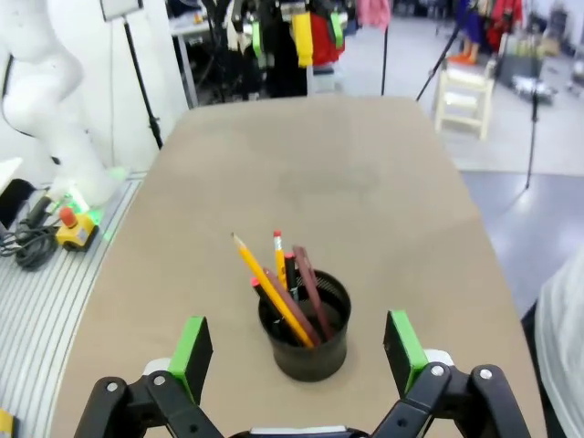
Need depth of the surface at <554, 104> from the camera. Depth: 2855 millimetres.
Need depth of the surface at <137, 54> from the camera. Depth: 1451 millimetres.
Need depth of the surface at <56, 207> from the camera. Depth: 708 millimetres.
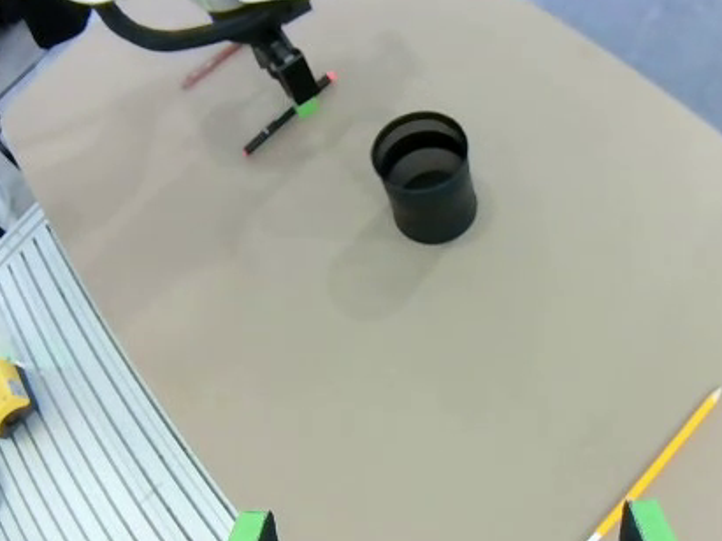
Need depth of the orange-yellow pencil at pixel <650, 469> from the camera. Depth: 465 millimetres.
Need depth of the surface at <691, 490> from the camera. Depth: 452 millimetres.
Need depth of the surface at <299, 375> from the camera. Depth: 578 millimetres.
